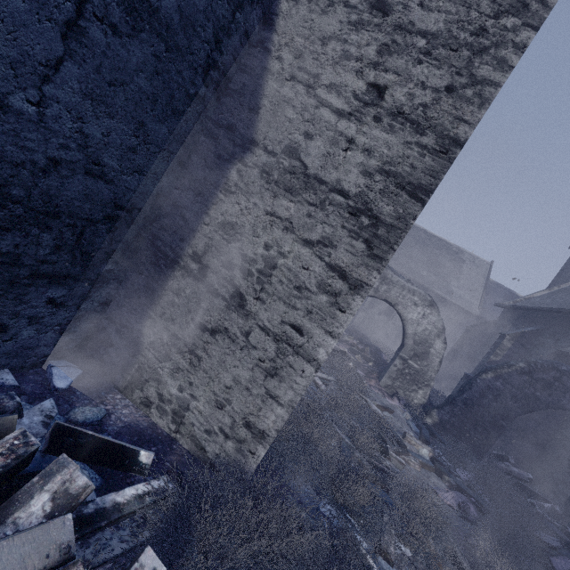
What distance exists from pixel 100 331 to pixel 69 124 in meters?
2.33

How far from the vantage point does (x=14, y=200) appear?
2061 millimetres

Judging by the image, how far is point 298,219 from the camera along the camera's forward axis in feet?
9.77

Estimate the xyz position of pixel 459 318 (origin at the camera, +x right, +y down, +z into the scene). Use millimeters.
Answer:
(16533, 3171, 27062)

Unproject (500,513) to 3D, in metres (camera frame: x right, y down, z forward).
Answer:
(4.20, 4.44, 5.54)

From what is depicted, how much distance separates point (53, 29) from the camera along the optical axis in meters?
1.76

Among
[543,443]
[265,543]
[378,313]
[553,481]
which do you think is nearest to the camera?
[265,543]

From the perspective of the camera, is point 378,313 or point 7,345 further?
point 378,313

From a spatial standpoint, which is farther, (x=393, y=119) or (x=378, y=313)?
(x=378, y=313)

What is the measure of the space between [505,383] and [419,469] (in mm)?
4850

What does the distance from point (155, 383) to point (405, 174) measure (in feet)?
11.5

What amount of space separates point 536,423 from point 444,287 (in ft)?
61.1

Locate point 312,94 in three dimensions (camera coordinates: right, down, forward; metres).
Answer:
(0.28, -1.99, 2.99)

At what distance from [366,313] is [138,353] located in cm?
2596

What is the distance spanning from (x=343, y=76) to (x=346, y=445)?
5293 millimetres

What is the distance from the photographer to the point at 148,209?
10.4ft

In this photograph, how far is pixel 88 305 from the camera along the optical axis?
3170 mm

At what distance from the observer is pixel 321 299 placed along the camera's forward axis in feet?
9.52

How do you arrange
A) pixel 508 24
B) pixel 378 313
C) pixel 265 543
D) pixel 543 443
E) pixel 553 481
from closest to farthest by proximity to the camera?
pixel 265 543 < pixel 508 24 < pixel 553 481 < pixel 543 443 < pixel 378 313

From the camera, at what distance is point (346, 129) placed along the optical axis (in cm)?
290

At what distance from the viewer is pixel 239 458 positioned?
120 inches

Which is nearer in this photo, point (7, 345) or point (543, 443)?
point (7, 345)

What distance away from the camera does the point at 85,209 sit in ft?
8.38
